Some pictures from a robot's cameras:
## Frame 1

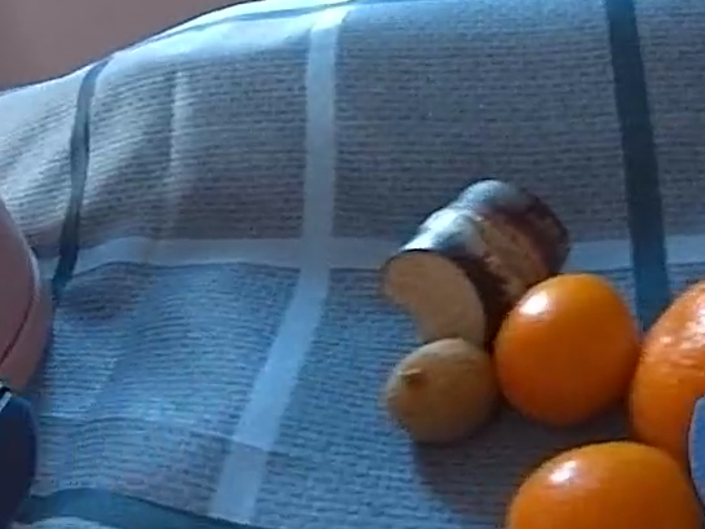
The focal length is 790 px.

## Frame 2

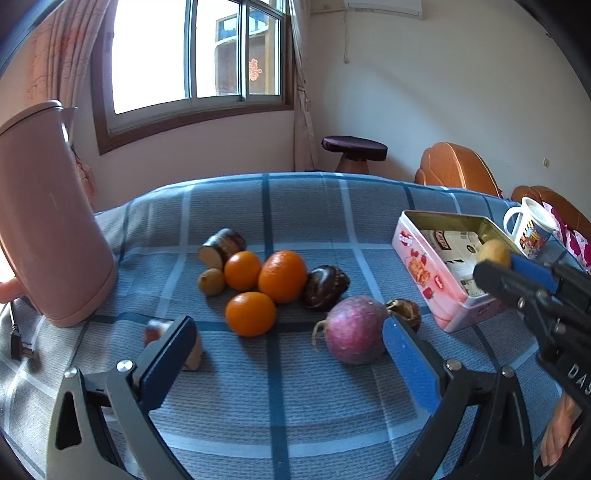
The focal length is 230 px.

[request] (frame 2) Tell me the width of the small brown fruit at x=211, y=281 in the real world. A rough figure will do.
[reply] Approx. 3 centimetres
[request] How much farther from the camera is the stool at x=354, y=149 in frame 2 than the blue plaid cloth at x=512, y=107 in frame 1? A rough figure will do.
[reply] 145 centimetres
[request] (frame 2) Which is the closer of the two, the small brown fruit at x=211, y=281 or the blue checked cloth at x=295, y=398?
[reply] The blue checked cloth
